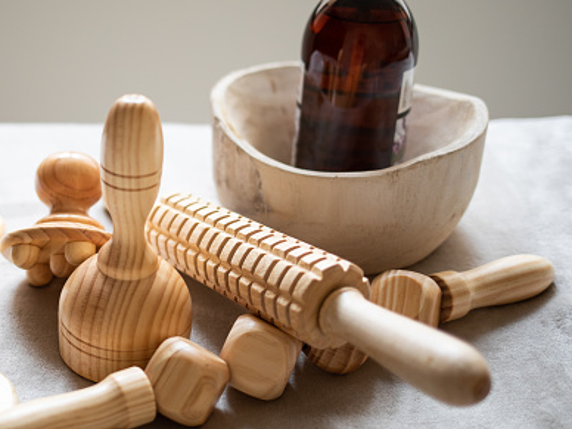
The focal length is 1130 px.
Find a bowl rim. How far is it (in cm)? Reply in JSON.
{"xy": [263, 158], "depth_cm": 83.4}
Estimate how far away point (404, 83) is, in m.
0.853
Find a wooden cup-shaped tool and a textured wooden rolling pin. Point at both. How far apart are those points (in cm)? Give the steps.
Wooden cup-shaped tool: at (127, 261), depth ≈ 73.7 cm
Textured wooden rolling pin: at (310, 295), depth ≈ 69.9 cm
Gap across the image ≈ 11.7 cm
Depth gap = 73.7 − 69.9 = 3.8 cm
Total distance = √(gap across the image² + depth gap²) = √(11.7² + 3.8²) = 12.3 cm
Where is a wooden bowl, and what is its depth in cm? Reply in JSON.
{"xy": [347, 198], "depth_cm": 81.1}
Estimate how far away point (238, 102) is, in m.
0.956
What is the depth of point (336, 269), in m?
0.704
